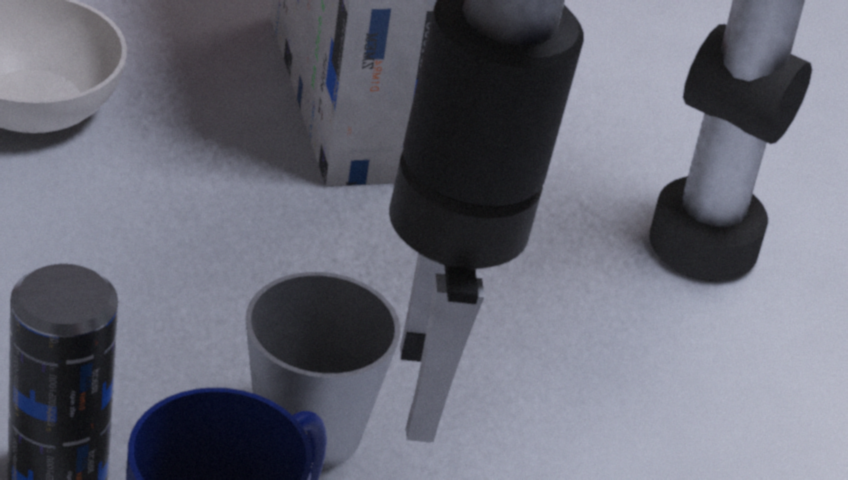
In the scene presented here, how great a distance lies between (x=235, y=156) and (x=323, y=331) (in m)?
0.220

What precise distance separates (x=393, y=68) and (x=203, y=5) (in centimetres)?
23.5

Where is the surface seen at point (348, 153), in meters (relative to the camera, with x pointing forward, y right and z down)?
(1.415, -0.047, -0.054)

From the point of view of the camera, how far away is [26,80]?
4.815 feet

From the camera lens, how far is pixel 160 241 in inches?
53.94

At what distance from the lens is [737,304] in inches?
54.89

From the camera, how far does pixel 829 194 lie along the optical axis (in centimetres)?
149.1

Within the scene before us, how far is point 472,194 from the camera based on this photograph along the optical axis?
968 millimetres

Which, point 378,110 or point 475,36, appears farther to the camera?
point 378,110

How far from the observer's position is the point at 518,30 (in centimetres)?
93.1

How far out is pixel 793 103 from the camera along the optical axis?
1.345 metres

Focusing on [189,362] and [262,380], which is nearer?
[262,380]

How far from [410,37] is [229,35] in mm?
214

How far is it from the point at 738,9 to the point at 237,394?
388 millimetres

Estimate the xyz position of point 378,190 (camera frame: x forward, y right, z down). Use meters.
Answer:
(1.434, -0.029, -0.031)

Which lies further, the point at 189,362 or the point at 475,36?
the point at 189,362

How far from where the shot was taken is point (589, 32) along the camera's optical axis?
160.0cm

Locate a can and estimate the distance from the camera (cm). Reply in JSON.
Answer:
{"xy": [61, 374], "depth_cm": 112.5}
